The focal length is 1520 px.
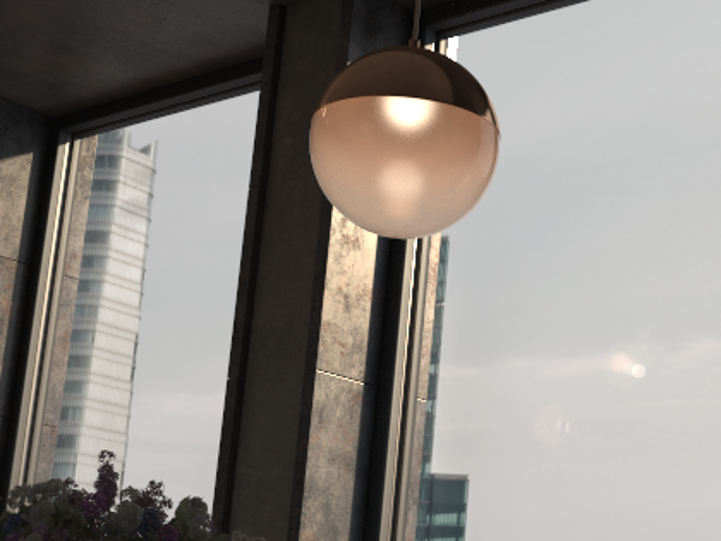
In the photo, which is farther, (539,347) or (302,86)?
(302,86)

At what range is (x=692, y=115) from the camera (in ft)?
13.1

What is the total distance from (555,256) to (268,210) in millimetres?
967

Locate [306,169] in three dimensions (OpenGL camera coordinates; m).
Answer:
(-0.16, 0.30, -4.62)

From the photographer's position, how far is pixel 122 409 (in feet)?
17.7

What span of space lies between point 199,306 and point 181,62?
0.87m

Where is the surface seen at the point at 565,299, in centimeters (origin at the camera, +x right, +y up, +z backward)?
(56, -8, -414)

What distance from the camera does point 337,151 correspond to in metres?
1.84

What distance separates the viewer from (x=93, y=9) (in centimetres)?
507

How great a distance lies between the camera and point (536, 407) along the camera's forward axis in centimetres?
411

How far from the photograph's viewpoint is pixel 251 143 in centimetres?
527

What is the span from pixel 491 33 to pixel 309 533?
1.59 meters

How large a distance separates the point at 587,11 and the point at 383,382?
1227mm

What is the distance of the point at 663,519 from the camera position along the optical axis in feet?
12.3

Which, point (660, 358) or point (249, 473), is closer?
point (660, 358)

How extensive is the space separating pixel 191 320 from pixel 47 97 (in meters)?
1.21

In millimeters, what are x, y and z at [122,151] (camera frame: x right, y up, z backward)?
(-882, 438, -5804)

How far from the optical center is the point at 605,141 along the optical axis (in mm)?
4185

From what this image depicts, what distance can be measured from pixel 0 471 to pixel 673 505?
2.95 metres

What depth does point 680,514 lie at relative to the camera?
3.71 metres

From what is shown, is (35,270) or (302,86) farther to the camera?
(35,270)

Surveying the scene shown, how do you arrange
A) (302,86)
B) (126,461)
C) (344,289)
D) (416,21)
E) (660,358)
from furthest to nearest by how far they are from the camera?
(126,461)
(302,86)
(344,289)
(660,358)
(416,21)

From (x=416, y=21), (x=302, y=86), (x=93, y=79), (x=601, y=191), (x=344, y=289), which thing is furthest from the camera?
(x=93, y=79)
